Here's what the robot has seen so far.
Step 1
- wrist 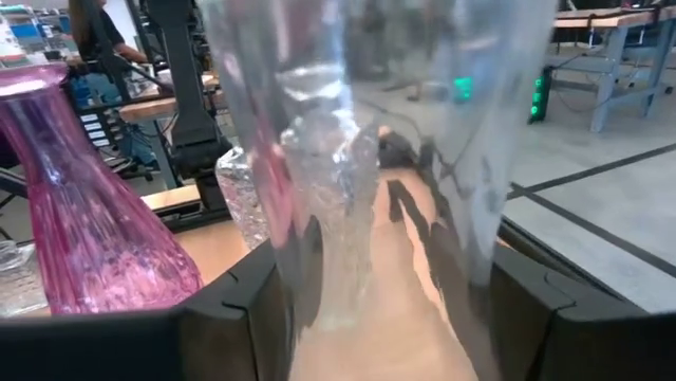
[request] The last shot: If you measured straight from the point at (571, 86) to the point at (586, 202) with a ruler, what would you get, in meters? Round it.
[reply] 1.8
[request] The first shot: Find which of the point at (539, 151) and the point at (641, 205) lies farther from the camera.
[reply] point at (539, 151)
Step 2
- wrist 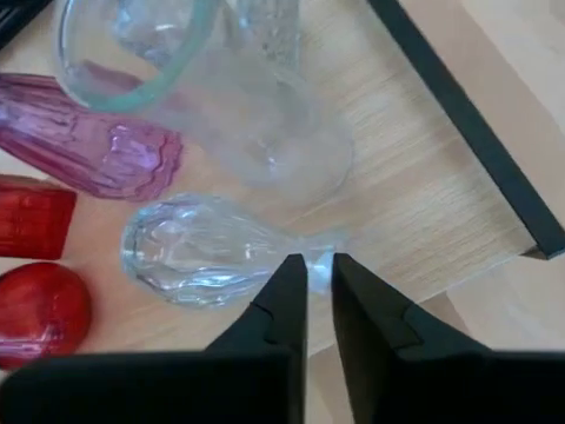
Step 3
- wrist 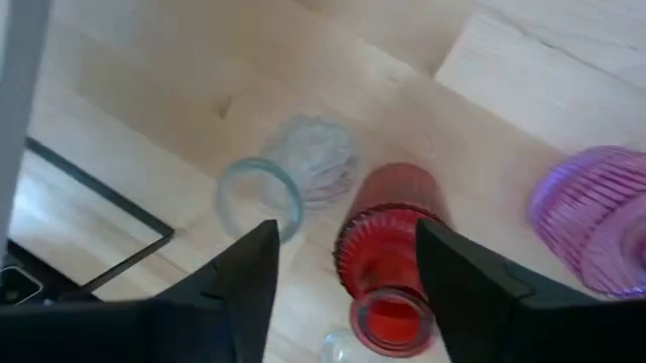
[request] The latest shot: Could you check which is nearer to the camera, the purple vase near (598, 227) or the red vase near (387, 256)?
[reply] red vase
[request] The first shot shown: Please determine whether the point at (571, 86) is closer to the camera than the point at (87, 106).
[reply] No
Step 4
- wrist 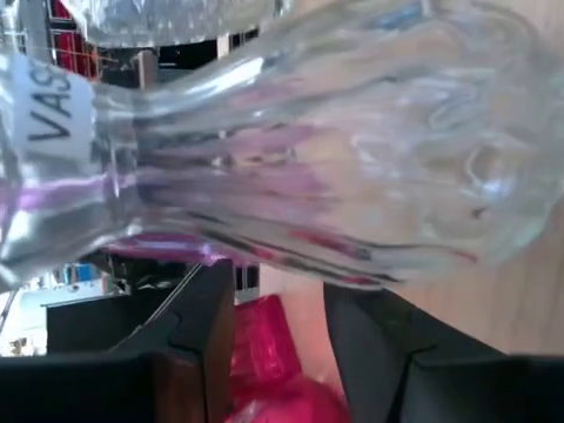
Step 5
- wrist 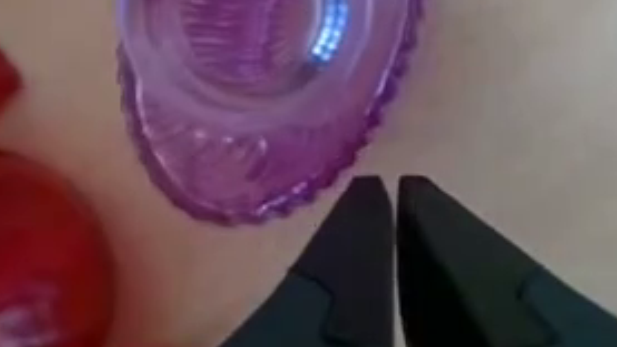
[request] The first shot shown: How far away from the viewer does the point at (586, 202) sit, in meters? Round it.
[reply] 1.9
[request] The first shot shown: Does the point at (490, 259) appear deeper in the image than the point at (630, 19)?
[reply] No
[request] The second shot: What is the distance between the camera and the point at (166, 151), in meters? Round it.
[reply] 0.2
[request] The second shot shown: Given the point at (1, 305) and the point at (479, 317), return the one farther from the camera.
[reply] point at (479, 317)
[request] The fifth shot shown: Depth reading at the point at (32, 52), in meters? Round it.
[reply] 0.2
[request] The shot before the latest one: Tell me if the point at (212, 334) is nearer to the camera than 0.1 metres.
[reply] Yes
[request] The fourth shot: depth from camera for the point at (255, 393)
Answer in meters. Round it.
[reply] 0.2
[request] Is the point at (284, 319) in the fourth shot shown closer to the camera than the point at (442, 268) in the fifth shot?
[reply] No
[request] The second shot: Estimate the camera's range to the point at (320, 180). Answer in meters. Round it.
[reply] 0.2
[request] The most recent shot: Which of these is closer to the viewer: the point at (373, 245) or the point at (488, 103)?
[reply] point at (373, 245)
